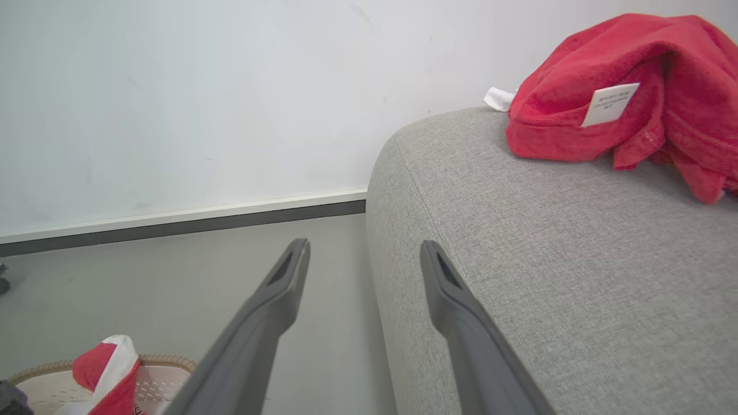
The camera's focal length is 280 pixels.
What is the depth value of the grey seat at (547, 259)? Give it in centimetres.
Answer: 16.9 centimetres.
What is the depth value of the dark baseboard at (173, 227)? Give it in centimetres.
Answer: 71.3 centimetres.
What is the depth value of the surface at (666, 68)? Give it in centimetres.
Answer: 15.8 centimetres.
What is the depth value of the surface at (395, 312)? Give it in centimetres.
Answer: 24.6 centimetres.
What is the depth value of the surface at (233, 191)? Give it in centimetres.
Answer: 67.5 centimetres.
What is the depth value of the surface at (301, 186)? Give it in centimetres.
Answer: 69.0 centimetres.
